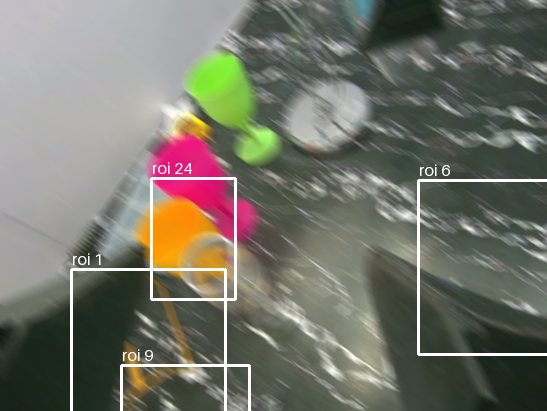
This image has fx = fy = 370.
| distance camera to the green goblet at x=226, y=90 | 50.4 centimetres |
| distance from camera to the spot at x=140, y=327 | 56.2 centimetres |
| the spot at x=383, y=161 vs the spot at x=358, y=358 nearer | The spot at x=358, y=358 |
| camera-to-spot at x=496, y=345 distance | 6.9 centimetres |
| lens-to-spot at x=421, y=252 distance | 47.1 centimetres |
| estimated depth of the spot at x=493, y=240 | 44.7 centimetres |
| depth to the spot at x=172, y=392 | 49.4 centimetres |
